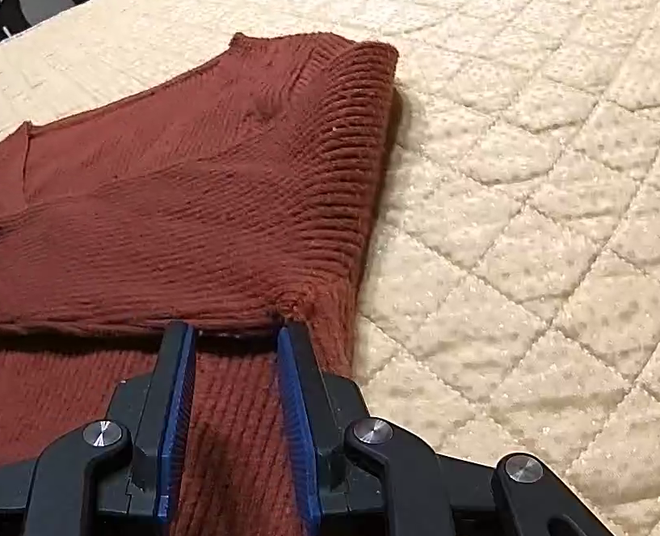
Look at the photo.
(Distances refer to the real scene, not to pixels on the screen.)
point-to-point distance pixel column 292, row 13–pixel column 451, row 339	23.4 centimeters.
point-to-point distance pixel column 544, row 188–pixel column 224, row 331	11.6 centimeters.
point-to-point distance pixel column 362, row 280–pixel column 524, row 381	6.3 centimeters.
